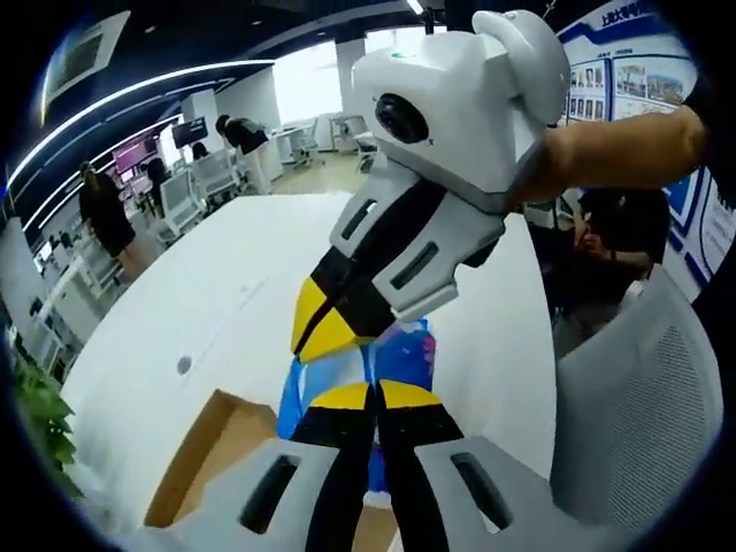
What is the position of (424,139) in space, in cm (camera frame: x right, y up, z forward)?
(1.7, 4.8, 7.6)

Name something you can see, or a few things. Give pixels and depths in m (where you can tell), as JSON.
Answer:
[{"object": "grey mesh chair", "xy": [645, 403]}, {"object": "open brown shoe box", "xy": [214, 444], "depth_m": 0.210}]

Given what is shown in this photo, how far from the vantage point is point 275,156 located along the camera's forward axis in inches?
137.79

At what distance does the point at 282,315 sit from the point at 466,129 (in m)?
0.42

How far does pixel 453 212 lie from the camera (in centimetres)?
10.2

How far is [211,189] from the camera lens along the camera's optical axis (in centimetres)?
246.0

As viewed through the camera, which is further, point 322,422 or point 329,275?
point 329,275

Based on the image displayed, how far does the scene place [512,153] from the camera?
0.06 meters

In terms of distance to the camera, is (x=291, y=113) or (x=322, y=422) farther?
(x=291, y=113)

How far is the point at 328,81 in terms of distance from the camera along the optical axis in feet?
12.71

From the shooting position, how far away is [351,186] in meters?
3.05

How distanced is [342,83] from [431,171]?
544.7 cm

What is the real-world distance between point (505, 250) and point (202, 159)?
3.32 m

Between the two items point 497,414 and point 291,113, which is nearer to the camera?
point 497,414

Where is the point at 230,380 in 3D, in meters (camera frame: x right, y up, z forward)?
(-0.232, -0.168, 0.308)

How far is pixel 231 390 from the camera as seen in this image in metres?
0.29

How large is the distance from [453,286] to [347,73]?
549.6cm

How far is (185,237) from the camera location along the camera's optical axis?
743 millimetres
